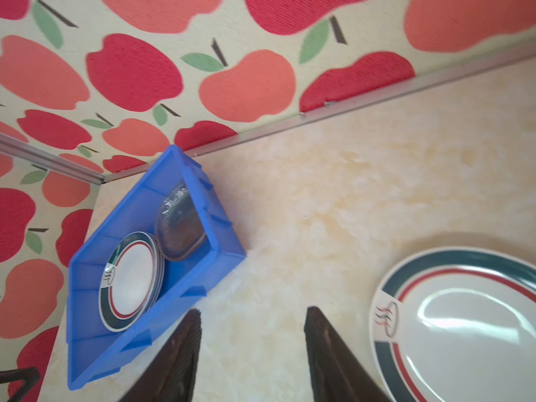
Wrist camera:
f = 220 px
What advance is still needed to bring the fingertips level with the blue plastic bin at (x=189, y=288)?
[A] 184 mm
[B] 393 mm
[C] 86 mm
[A] 184 mm
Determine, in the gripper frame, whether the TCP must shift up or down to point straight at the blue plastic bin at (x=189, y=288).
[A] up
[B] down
[B] down
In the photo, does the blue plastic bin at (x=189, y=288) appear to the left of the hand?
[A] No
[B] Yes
[B] Yes
